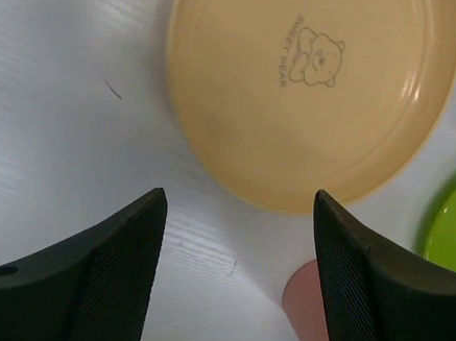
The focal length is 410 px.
Q: Is the spot at pixel (306, 313) at a distance of less than 5.5 inches from the tips of the gripper fingers? (yes/no)
A: No.
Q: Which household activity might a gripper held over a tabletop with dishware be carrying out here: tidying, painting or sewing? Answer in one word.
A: Tidying
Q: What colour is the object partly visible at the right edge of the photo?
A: It is bright green.
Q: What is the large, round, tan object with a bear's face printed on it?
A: It is a plate.
